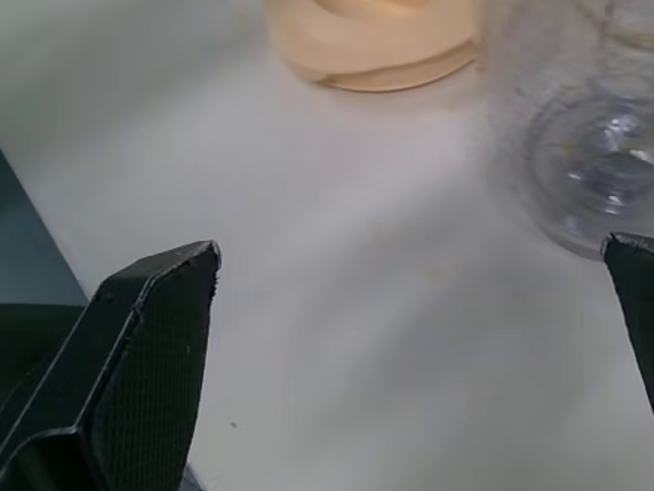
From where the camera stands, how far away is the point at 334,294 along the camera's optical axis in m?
0.23

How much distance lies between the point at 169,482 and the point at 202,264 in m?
0.03

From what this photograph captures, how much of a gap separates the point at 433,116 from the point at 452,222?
59mm

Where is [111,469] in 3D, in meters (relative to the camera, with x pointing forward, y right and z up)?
(0.062, -0.022, -0.023)

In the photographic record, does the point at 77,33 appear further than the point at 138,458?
Yes

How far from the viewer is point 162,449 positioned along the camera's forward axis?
73mm

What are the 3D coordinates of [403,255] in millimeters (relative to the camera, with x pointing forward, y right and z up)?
(238, 31, -4)

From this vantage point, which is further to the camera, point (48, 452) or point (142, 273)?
point (142, 273)

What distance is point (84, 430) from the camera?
0.06 metres

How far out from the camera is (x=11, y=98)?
0.34 m

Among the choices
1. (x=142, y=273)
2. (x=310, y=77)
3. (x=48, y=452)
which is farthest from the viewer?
(x=310, y=77)

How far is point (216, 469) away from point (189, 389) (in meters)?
0.14

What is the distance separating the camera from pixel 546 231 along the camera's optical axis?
0.23 metres

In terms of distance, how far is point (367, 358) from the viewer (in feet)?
0.71

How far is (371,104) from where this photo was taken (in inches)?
11.12

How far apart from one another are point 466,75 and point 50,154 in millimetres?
214

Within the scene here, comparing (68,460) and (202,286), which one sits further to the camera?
(202,286)

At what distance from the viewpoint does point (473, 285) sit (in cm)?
22.6

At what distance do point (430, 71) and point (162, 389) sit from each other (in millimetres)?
232

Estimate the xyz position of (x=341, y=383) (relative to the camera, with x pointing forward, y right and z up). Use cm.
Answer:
(21.5, 0.6, -5.0)

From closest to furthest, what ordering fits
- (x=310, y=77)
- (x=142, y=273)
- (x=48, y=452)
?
(x=48, y=452)
(x=142, y=273)
(x=310, y=77)

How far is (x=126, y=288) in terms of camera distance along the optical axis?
0.245 feet
